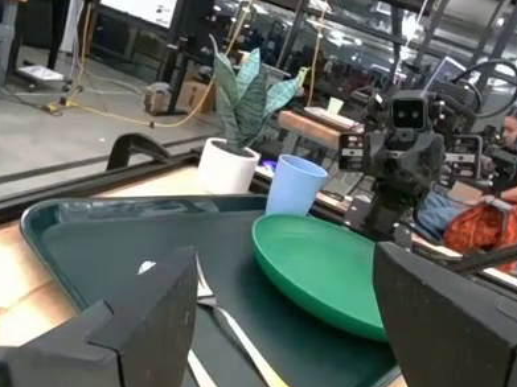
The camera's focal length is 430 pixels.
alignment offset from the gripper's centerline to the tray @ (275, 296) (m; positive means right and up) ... [0.023, -0.216]
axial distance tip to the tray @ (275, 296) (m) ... 0.306
